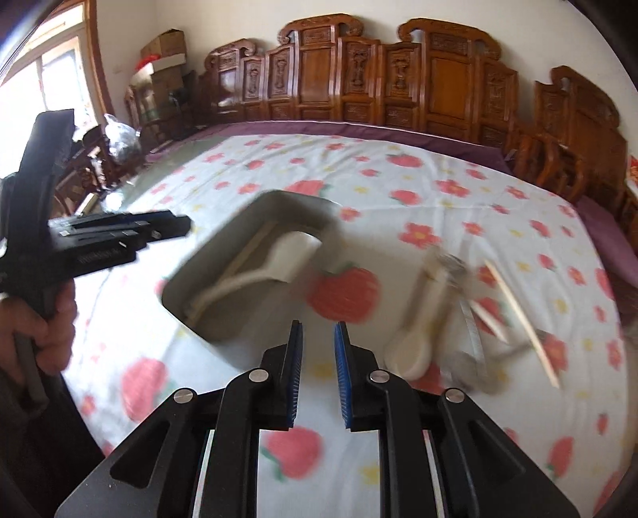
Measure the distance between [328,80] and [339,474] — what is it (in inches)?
57.87

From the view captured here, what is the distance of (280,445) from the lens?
160 millimetres

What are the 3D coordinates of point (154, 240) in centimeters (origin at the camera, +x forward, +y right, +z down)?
(15.0, -11.9, -2.1)

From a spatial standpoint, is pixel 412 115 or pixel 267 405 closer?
pixel 267 405

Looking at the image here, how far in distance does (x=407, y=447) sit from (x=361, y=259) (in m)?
0.251

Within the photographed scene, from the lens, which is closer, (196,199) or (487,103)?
(196,199)

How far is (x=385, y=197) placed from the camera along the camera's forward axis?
1.250ft

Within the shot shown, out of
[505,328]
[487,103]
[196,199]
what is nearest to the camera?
[505,328]

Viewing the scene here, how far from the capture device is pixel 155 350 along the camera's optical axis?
8.79 inches

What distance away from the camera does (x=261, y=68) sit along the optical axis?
1129 millimetres

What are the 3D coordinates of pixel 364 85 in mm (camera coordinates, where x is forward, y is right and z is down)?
(974, 237, -926)

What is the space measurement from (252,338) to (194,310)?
11.3 centimetres

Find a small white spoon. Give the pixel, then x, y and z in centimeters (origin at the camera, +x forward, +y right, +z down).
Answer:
(411, 351), at (20.8, 8.7, 7.6)

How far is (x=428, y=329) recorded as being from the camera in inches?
8.69

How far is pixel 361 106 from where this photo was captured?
41.15 inches

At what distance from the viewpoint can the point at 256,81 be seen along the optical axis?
1195mm

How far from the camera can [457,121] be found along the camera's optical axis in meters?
0.863

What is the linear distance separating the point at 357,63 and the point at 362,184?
1034 mm
